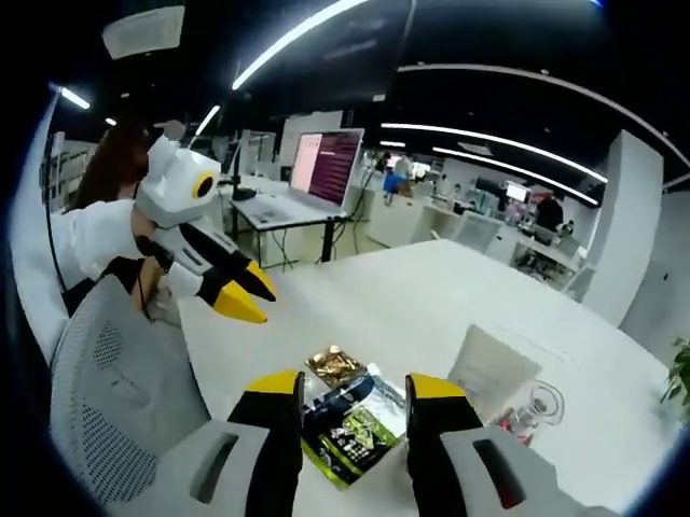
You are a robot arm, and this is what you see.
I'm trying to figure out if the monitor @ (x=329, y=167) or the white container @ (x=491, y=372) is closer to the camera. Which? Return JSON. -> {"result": "white container"}
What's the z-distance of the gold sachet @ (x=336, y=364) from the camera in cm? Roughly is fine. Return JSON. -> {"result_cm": 32}
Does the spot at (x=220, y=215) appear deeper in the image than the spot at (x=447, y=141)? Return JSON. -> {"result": false}
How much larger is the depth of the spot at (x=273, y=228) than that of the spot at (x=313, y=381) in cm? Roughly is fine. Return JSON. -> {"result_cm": 22}
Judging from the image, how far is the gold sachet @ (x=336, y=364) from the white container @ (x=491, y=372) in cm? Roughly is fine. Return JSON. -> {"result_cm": 24}
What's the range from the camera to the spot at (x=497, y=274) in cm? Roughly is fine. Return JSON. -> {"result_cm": 81}
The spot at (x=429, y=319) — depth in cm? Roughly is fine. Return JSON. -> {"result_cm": 46}
